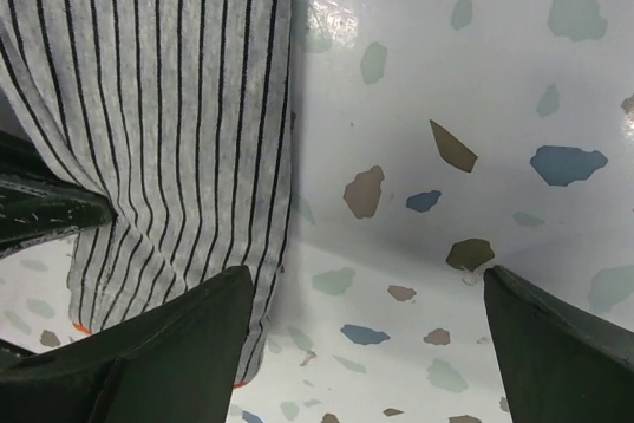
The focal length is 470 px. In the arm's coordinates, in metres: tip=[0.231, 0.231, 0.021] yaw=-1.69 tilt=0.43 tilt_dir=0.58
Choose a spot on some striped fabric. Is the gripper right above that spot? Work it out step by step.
Striped fabric: pixel (136, 45)
Spot straight below the gripper: (376, 250)
Gap right in the image ~ -0.072 m
Gap up in the image ~ 0.066 m
Image right, in the arm's axes = (cos(yaw), sin(yaw)) = (cos(-1.69), sin(-1.69)) = (-0.119, -0.993)
Image up, in the arm's axes = (-sin(yaw), cos(yaw)) = (0.993, -0.119)
Move = gap right * image right + gap up * image up = -0.072 * (-0.119, -0.993) + 0.066 * (0.993, -0.119) = (0.074, 0.064) m
Target = tip + move = (0.231, 0.231) + (0.074, 0.064) = (0.305, 0.295) m
Distance to move = sqrt(0.074**2 + 0.064**2) = 0.098 m
Lined up (within 0.02 m)? 0.098 >= 0.02, so no
